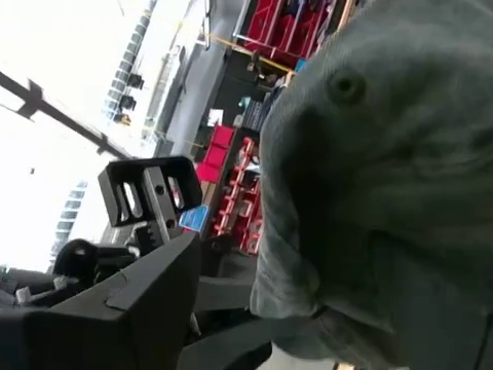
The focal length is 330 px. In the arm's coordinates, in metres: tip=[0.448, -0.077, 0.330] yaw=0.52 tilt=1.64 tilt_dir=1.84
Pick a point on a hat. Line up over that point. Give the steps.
Hat: at (424, 176)
Where the gripper would land: (301, 249)
Error right in the image ≈ 0.033 m
Error up in the image ≈ -0.019 m, after correcting for the viewing angle (in raw pixels, the point is above the landing spot)
Image right, in the arm's axes = (cos(yaw), sin(yaw)) = (cos(0.52), sin(0.52)) = (0.868, 0.497)
Image up, in the arm's axes = (-sin(yaw), cos(yaw)) = (-0.497, 0.868)
Move = error right * image right + error up * image up = 0.033 * (0.868, 0.497) + (-0.019) * (-0.497, 0.868) = (0.038, 0.000) m
Goal = tip + move = (0.448, -0.077) + (0.038, 0.000) = (0.486, -0.077) m
Length of the move = sqrt(0.038^2 + 0.000^2) = 0.038 m
Lined up before the move (within 0.02 m)? 0.038 >= 0.02, so no
